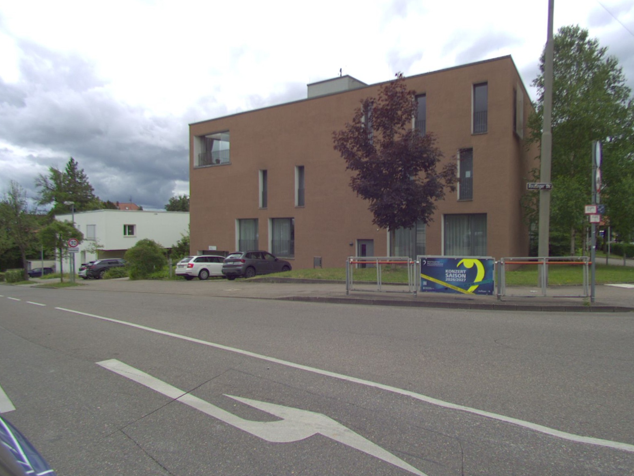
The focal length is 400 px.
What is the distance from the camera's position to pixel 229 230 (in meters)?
29.5

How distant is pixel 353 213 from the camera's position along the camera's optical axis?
23587 millimetres

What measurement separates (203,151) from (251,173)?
6.02 m

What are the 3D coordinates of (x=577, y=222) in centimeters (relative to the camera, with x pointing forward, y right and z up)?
(1722, 1136, 64)

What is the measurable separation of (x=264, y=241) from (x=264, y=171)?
4658mm

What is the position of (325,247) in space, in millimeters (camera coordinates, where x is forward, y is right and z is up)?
(24822, 503, -582)

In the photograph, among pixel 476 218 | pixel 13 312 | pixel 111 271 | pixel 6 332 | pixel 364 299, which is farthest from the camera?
pixel 111 271

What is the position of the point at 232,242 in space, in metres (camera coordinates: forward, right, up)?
(29.34, -6.07, -0.34)

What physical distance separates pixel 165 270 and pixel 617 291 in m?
28.3

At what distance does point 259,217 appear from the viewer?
2777 cm

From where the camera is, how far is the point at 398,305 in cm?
1033

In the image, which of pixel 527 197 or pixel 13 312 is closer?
pixel 13 312

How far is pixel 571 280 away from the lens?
43.4 ft

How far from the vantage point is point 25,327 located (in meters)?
9.15

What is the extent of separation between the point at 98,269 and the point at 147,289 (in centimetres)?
1764

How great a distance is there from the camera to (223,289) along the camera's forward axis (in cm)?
1714

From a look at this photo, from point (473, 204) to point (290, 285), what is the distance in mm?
9960

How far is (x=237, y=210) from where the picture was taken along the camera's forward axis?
95.2 feet

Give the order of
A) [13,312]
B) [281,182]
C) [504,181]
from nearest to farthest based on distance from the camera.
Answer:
[13,312] < [504,181] < [281,182]

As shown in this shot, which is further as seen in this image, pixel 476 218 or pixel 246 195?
pixel 246 195

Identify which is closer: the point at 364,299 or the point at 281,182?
the point at 364,299

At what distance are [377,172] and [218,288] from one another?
837cm

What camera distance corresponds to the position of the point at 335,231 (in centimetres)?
2441
